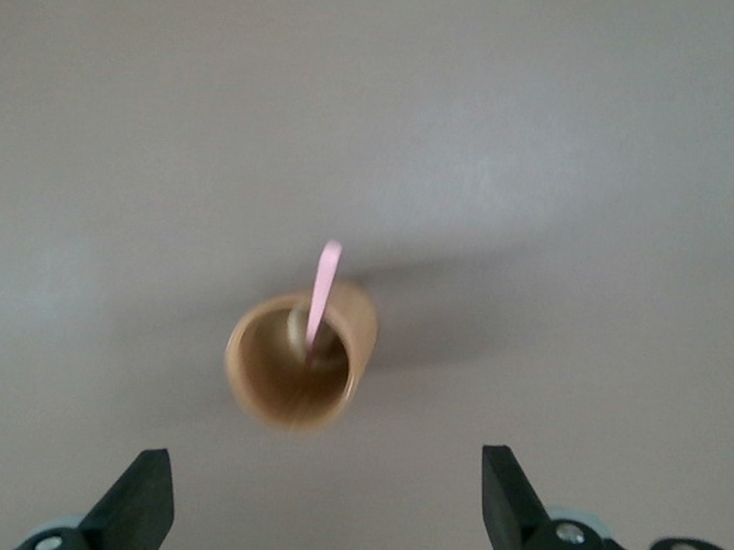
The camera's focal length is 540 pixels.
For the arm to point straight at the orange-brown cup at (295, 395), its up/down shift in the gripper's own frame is 0.06 m down.
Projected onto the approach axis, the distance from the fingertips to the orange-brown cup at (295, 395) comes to 0.21 m.
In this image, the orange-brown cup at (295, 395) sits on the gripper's left.
